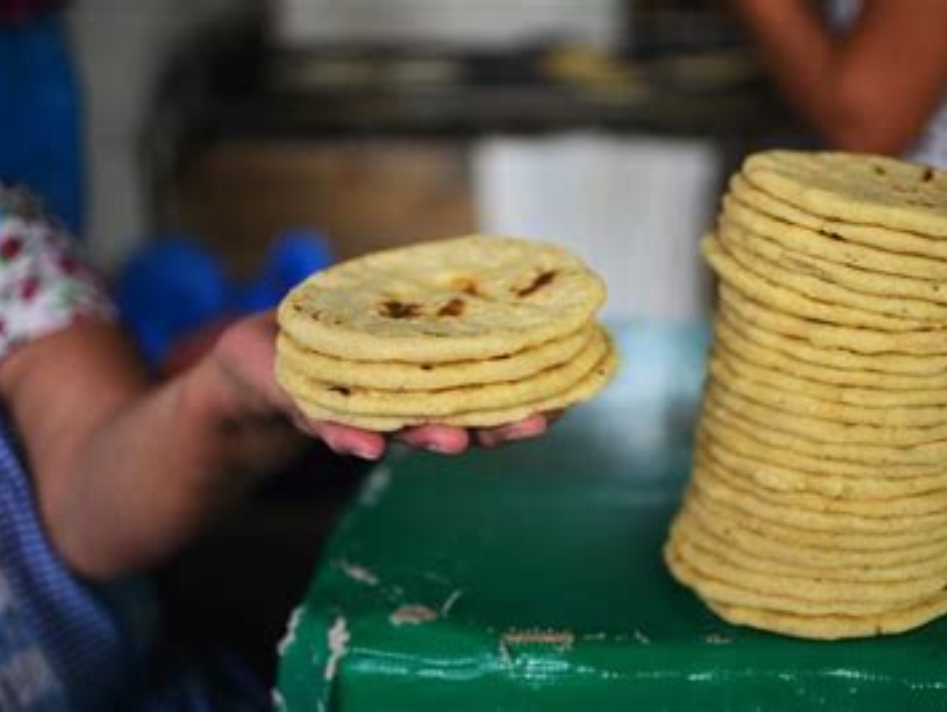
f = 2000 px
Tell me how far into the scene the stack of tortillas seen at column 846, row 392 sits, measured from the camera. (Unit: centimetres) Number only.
86.5
